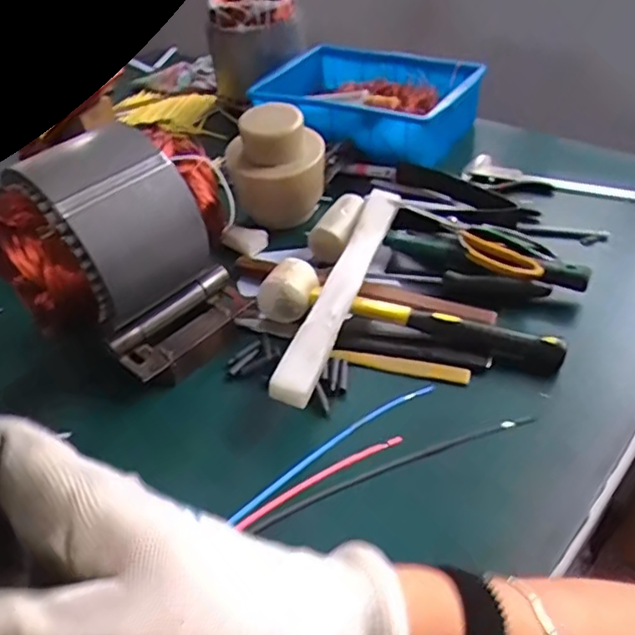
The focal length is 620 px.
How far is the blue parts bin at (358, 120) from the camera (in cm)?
90.3
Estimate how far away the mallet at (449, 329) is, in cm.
57.7
